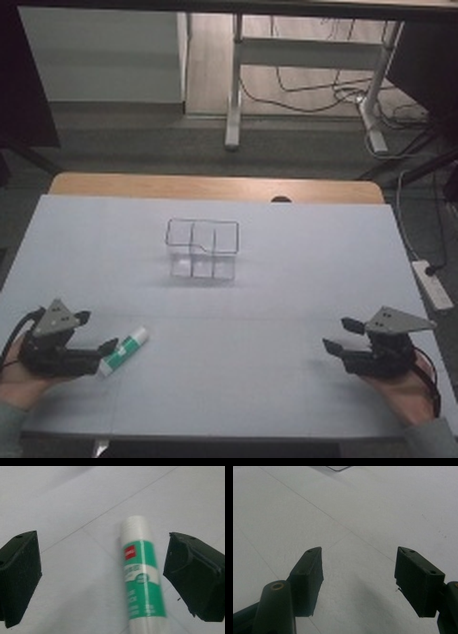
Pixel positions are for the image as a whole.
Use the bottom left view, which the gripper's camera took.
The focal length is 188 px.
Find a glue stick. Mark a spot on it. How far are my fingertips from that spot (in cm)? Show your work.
Where the fingertips would meet: pixel (98, 553), depth ≈ 10.8 cm
Glue stick: pixel (142, 583), depth ≈ 12.6 cm
Ahead = object depth - fingertip depth = 12.6 - 10.8 = 1.8 cm
Right of the fingertips ≈ 3.0 cm
Down from the fingertips ≈ 1.9 cm
Distance = sqrt(ahead^2 + right^2 + down^2) = sqrt(1.8^2 + 3.0^2 + 1.9^2) = 4.0 cm
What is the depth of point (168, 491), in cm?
20.5
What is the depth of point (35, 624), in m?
0.137
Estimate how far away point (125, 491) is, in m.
0.207
